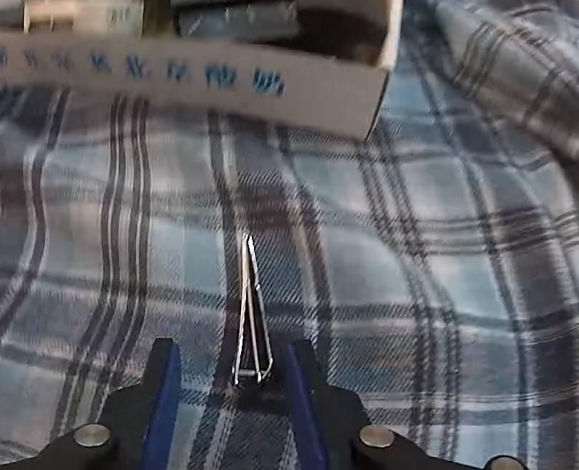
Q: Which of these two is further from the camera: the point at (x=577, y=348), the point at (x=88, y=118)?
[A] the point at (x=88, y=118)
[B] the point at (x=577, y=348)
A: A
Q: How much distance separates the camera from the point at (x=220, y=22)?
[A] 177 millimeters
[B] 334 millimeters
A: A
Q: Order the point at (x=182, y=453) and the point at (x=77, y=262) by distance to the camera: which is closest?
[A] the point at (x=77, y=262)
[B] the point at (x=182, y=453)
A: B
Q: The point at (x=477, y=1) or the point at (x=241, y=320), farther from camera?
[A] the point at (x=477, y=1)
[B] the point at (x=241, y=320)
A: A
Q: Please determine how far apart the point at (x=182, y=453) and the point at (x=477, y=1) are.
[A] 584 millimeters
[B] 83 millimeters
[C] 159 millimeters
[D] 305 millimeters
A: D
